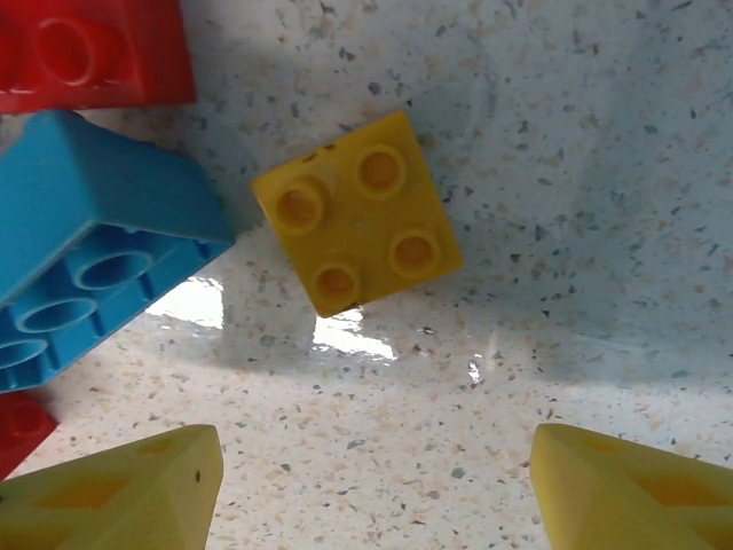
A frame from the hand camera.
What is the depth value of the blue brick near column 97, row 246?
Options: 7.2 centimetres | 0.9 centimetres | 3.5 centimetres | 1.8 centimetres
7.2 centimetres
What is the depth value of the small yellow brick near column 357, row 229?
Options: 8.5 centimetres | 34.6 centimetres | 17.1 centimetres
8.5 centimetres
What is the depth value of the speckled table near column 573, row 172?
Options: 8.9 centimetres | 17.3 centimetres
8.9 centimetres
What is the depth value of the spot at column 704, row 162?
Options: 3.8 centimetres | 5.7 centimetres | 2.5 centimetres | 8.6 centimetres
8.6 centimetres
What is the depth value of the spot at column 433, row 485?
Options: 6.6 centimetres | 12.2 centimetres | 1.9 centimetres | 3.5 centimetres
12.2 centimetres
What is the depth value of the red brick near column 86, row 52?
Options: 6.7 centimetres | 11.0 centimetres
6.7 centimetres
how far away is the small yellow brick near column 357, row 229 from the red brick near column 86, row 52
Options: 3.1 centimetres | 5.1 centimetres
5.1 centimetres
